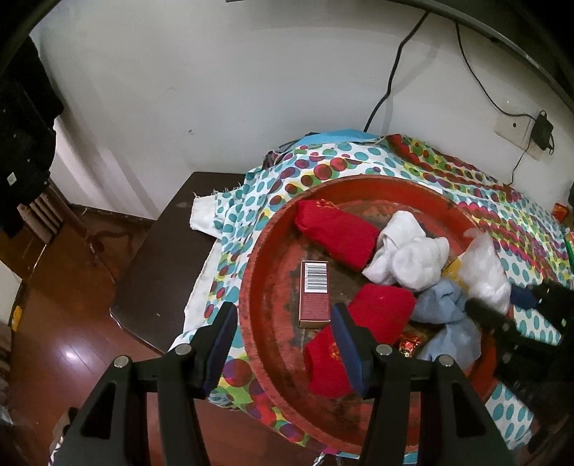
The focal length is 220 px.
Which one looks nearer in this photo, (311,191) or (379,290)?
(379,290)

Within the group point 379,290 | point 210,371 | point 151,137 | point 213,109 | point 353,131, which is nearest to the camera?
point 210,371

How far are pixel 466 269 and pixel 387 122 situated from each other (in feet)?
1.12

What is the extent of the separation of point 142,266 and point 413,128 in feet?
2.20

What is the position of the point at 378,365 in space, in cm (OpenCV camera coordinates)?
(3.5, 4.4, 6.8)

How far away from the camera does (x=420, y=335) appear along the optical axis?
0.19 metres

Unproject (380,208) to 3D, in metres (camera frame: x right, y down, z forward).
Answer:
(0.138, -0.055, 0.289)

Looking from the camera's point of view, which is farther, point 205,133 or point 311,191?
point 205,133

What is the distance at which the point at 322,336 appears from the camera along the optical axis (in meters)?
0.17

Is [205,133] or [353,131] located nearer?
[353,131]

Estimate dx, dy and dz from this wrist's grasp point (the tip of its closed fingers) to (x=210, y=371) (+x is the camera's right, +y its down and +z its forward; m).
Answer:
(-0.027, 0.011, -0.062)

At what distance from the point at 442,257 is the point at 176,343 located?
40.3cm

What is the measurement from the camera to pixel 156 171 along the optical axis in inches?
27.40

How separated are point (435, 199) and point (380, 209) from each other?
0.09 metres

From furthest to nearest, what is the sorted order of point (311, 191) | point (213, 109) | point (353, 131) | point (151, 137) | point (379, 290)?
point (151, 137) → point (213, 109) → point (353, 131) → point (311, 191) → point (379, 290)

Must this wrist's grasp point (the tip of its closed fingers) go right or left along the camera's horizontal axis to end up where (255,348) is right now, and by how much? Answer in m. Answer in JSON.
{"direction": "left", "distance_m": 0.023}

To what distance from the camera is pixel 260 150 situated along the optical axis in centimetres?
51.6

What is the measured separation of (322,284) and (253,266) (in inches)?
2.68

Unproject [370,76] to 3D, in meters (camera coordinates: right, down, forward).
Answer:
(0.160, -0.311, 0.288)

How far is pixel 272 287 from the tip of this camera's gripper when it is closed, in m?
0.11

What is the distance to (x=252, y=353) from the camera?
164mm

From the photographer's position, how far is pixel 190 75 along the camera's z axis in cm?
36.6

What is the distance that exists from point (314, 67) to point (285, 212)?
0.31m

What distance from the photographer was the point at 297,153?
0.35 meters

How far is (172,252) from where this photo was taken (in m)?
0.46

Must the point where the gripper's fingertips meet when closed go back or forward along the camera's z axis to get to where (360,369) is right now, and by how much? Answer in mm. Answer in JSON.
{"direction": "back", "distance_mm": 62}

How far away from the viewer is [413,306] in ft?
0.52
